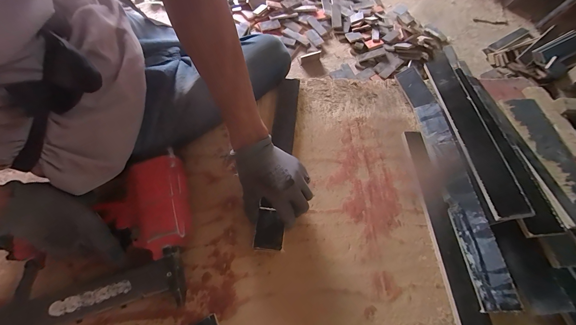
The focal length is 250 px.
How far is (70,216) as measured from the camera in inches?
13.23

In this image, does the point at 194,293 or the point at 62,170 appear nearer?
the point at 62,170

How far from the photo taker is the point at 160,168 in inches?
15.78

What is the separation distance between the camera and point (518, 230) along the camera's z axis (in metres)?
0.392

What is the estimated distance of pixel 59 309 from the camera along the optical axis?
34.5cm

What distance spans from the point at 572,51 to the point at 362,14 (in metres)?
1.360

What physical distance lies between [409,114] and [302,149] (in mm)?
265

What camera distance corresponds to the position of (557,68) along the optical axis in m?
1.306

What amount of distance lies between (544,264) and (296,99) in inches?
19.89

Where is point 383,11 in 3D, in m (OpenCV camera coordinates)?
(0.670, -1.057, 1.778)

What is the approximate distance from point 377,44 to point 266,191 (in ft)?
5.175

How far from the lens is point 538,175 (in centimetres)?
44.6

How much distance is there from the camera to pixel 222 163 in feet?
1.633

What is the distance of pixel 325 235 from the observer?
0.435 meters

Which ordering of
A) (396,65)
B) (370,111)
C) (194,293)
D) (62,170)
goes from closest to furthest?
(62,170) → (194,293) → (370,111) → (396,65)

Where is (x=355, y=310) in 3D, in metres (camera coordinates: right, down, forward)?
(0.102, 0.223, 0.384)

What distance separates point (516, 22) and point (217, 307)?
2.428 metres

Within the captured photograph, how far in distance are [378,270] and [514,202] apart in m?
0.233

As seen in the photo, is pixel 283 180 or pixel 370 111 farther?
pixel 370 111

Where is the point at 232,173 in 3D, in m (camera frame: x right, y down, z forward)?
(-0.107, 0.021, 0.485)

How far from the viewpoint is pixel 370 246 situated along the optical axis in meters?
0.430

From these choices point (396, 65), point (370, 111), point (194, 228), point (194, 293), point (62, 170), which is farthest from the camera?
point (396, 65)

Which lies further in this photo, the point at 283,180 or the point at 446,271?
the point at 446,271
